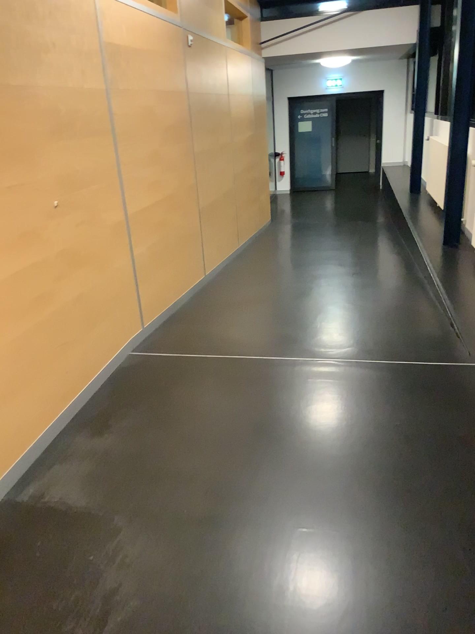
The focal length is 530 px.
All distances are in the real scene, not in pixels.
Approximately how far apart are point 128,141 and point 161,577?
257 centimetres

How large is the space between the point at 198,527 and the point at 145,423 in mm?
765

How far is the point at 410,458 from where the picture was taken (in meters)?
2.17

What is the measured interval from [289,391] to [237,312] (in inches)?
52.9

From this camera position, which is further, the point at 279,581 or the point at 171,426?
the point at 171,426

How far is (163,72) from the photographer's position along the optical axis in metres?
3.98

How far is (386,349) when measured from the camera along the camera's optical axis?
125 inches

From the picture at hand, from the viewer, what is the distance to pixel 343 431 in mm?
2389

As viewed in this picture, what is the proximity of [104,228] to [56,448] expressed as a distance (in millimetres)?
1268

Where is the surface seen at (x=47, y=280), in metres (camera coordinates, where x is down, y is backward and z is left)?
(-0.14, -2.45, 0.88)

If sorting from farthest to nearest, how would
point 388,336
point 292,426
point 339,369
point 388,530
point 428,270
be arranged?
point 428,270
point 388,336
point 339,369
point 292,426
point 388,530

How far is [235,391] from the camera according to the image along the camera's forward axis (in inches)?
111

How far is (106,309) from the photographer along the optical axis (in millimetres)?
3086

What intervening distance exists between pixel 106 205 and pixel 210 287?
1.83 metres

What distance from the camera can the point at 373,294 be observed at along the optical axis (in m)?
4.18

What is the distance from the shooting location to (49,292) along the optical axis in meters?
2.47

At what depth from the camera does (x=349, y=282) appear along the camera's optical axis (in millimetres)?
4555

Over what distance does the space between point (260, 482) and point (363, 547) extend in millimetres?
488

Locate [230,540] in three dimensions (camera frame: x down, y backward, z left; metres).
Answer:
(0.80, -1.83, 0.02)

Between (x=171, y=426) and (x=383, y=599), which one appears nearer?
(x=383, y=599)

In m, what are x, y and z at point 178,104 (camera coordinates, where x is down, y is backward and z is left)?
(-1.74, -4.44, 0.49)

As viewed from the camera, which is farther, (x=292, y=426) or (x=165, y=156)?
(x=165, y=156)

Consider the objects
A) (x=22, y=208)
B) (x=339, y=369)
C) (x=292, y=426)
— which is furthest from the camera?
(x=339, y=369)
